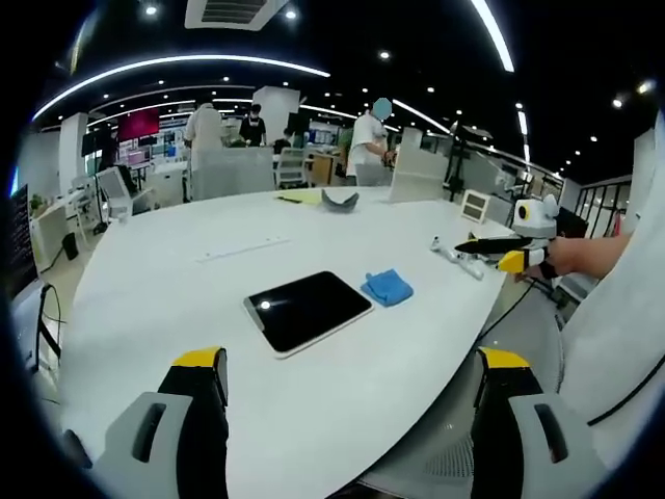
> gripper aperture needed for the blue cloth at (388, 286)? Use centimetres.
about 10.0 centimetres
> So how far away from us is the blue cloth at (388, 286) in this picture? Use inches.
about 20.1 inches
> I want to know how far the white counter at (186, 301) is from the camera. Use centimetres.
about 36.7 centimetres
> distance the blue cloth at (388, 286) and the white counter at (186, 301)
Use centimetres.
about 45.8 centimetres
